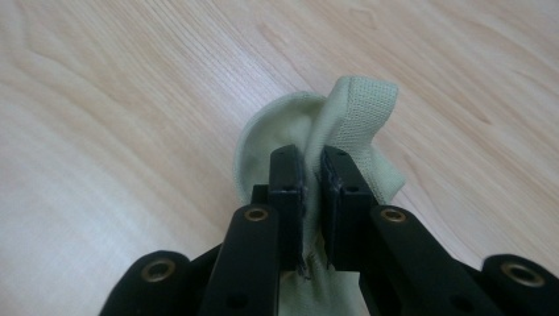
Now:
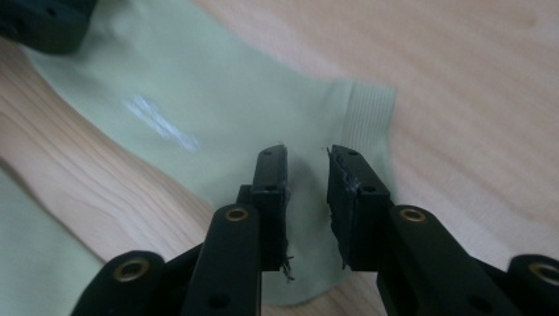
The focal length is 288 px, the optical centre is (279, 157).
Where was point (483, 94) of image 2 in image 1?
out of view
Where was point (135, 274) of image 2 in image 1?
on the gripper
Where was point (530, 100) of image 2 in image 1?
out of view
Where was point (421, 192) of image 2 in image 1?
out of view
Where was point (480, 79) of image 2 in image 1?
out of view
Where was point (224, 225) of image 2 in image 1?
on the gripper
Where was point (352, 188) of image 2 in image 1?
on the gripper
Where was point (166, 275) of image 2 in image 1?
on the gripper
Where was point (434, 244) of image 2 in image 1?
on the gripper
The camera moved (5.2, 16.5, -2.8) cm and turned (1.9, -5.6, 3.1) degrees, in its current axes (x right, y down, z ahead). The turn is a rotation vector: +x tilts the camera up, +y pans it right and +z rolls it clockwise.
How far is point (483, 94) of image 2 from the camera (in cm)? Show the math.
In image 1: out of view, so can't triangulate
Depth by eye ~ 13.7 cm
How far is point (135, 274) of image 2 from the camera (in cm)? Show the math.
In image 1: it moves with the camera, so can't triangulate
Depth by eye ~ 5.7 cm
